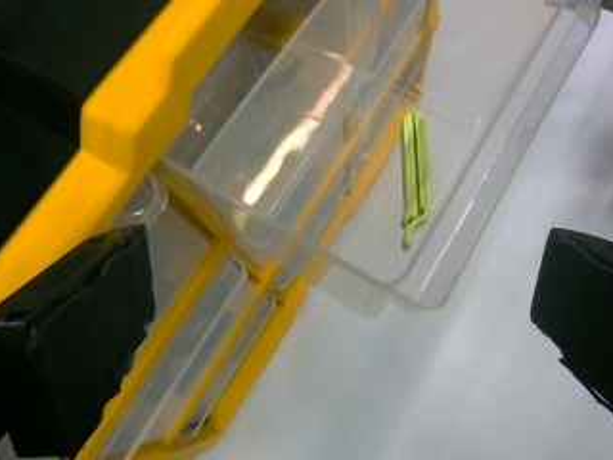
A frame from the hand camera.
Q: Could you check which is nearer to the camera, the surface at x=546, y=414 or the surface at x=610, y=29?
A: the surface at x=546, y=414
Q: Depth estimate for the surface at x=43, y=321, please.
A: 5.8 cm
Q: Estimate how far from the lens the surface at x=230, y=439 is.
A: 36.8 cm
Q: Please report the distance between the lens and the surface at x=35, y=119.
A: 11.9 cm
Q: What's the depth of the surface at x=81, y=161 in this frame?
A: 11.3 cm
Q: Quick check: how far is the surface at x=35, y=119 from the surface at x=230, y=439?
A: 33.1 cm
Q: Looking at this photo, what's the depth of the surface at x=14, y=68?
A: 11.7 cm
